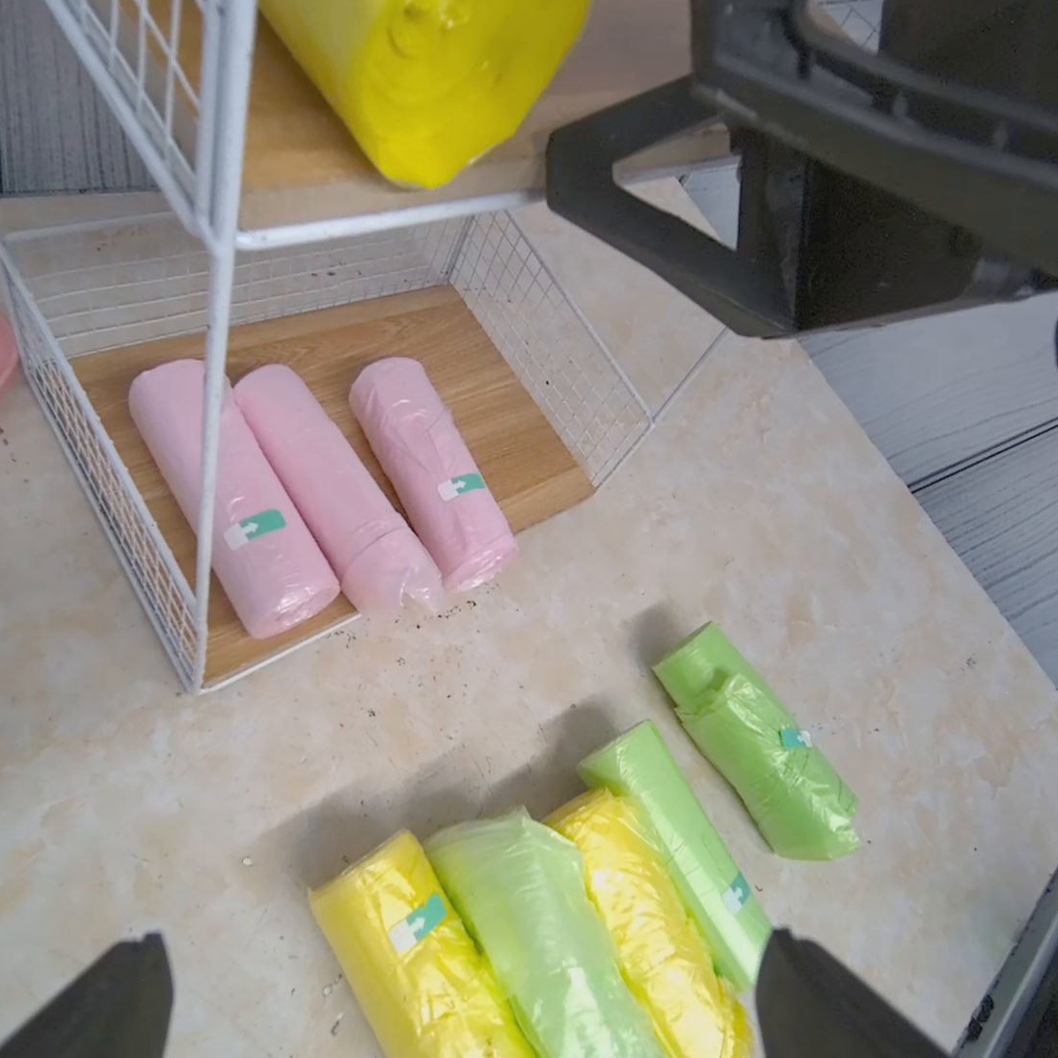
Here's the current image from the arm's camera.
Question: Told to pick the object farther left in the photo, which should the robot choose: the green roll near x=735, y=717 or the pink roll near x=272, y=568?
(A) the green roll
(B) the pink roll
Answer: (B) the pink roll

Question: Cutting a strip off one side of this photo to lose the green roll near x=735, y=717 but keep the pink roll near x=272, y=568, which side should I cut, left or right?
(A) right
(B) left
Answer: (A) right

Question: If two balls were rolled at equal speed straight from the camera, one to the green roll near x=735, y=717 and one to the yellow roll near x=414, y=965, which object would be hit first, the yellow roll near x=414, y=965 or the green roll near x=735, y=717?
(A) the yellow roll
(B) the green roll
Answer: (A) the yellow roll

